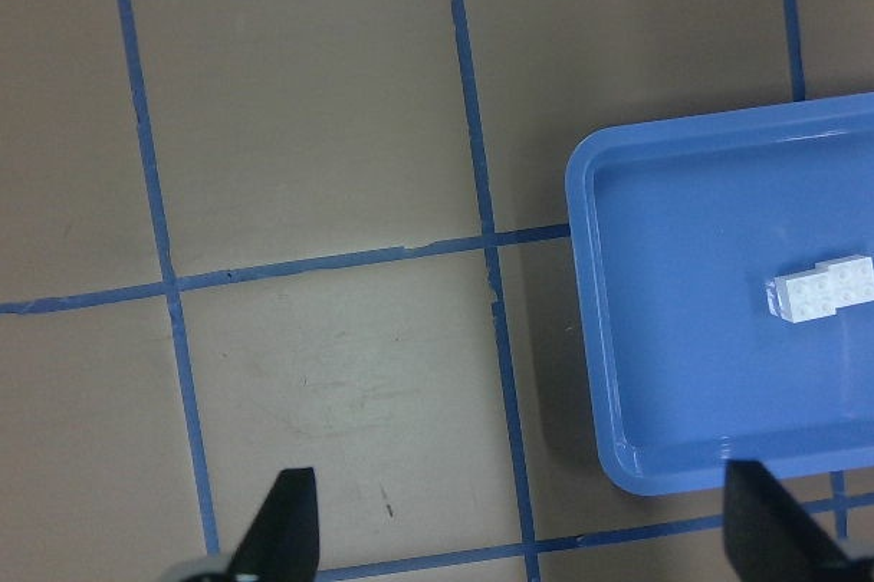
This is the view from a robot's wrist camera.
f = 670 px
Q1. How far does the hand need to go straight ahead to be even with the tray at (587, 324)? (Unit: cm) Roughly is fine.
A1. 31 centimetres

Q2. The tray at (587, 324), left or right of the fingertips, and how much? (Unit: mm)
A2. right by 72 millimetres

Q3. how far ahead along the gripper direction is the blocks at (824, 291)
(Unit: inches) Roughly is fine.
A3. 13 inches

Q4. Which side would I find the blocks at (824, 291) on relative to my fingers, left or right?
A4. right

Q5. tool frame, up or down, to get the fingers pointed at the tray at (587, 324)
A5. down

